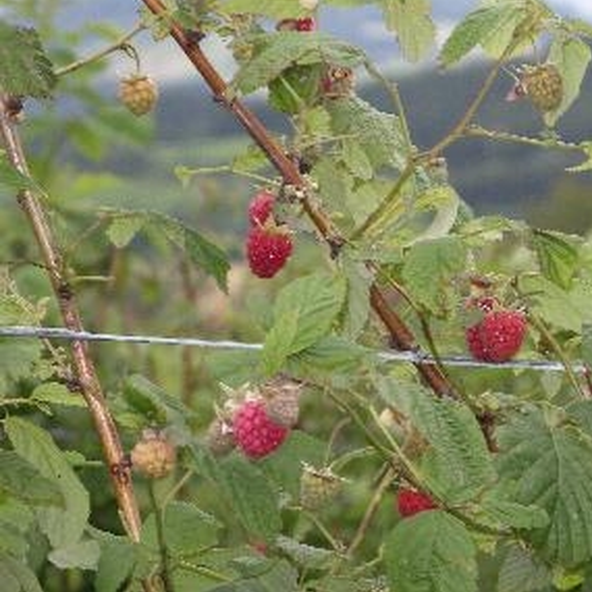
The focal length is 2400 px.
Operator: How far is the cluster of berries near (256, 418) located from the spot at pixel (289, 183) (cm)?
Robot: It's about 9.6 cm.
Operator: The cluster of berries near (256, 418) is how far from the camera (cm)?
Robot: Roughly 86.3 cm.
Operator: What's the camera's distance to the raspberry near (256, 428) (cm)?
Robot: Estimated at 86.5 cm.
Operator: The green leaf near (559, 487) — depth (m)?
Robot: 0.851 m.
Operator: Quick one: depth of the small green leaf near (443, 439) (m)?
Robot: 0.827 m or so.
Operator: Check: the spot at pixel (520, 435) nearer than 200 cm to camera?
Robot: Yes
